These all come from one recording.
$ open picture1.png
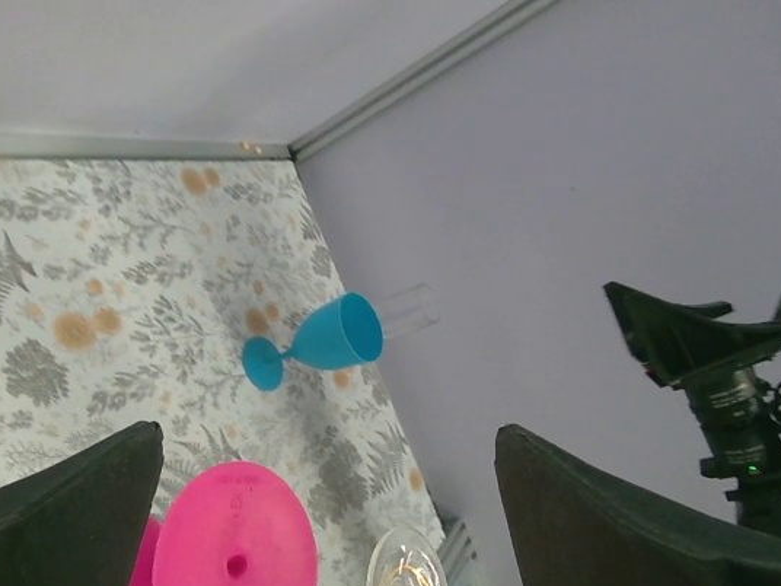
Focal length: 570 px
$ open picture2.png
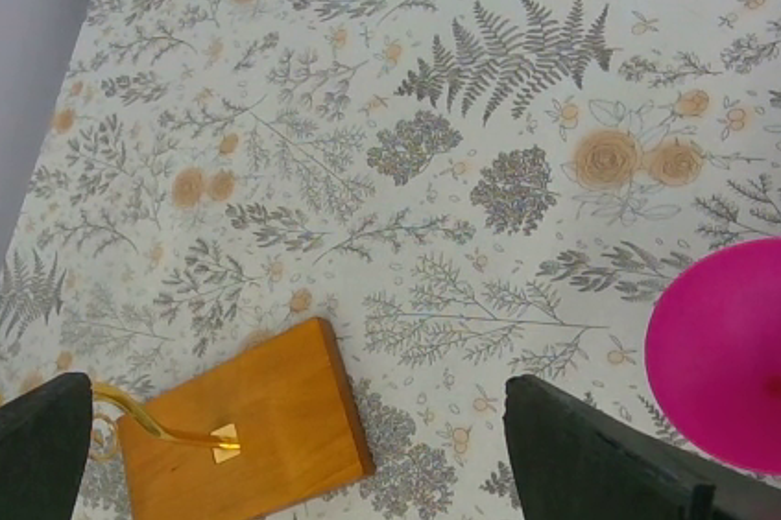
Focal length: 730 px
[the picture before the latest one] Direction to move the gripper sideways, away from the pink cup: right.
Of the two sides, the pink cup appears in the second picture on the right.
